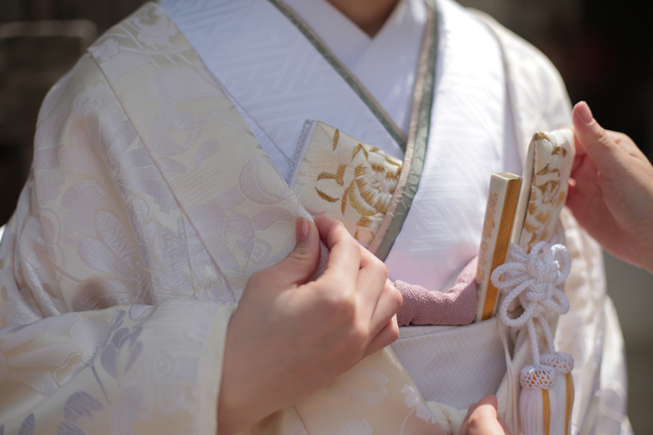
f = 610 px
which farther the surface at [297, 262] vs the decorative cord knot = decorative cord knot
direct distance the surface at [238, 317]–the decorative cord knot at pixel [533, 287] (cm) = 18.7
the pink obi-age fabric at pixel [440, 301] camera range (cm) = 37.7
